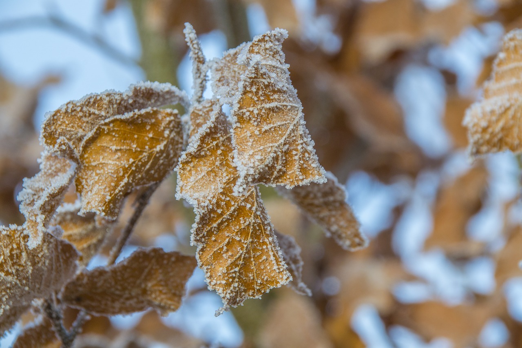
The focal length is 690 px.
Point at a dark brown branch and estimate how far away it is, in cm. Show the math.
Location: (131, 223)
Opposite edges: (108, 264), (157, 182)
Apparent size = √((157 − 108)² + (264 − 182)²) = 96 px
Real size ≈ 2.9 cm
Depth = focal length × real size ÷ apparent size = 690 × 2.9 ÷ 96 = 20.8 cm
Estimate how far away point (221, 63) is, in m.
0.19
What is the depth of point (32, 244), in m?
0.18
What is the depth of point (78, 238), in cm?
21.8
